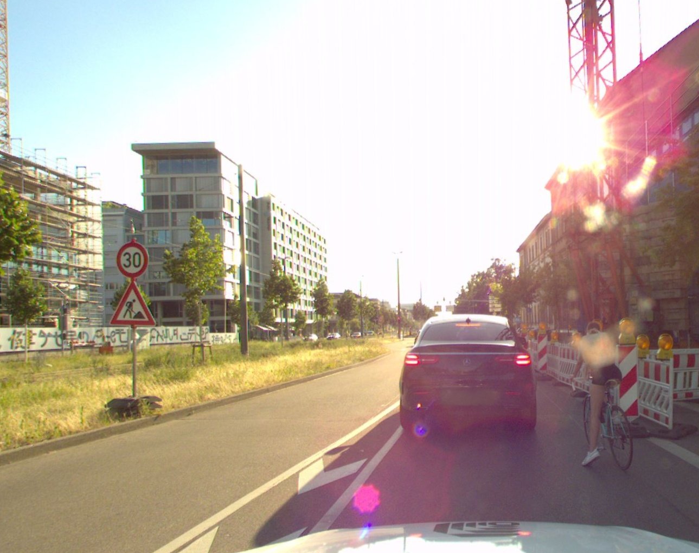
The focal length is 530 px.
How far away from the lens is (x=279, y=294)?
1274 inches

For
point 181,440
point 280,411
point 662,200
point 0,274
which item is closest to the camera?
point 181,440

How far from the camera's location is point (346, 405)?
10.5 metres

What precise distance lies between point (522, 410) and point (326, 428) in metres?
2.98

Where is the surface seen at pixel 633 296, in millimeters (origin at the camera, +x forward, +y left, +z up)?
(13560, -8046, -511)

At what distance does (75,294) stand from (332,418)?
70.1 metres

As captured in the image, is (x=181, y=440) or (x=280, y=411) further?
(x=280, y=411)

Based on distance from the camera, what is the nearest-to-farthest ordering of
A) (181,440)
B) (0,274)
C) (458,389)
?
(458,389), (181,440), (0,274)

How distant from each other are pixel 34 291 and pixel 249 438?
33.3 m

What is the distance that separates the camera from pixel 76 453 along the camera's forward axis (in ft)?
23.8

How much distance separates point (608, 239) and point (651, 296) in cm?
211

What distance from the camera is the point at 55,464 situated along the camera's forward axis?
6.81m

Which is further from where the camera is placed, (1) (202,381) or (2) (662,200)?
(1) (202,381)

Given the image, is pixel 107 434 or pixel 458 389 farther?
pixel 107 434

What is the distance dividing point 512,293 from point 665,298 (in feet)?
90.1

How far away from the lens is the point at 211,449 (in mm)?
7065

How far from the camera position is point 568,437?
6651 millimetres

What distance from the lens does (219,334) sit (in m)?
82.9

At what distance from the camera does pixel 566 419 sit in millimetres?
7863

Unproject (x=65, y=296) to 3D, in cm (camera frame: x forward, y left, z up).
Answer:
(7067, 3161, -273)

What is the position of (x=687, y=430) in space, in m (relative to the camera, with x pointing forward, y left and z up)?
(6.23, -4.61, -2.07)

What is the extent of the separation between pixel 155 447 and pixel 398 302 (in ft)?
222

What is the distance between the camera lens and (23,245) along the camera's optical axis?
13520 mm
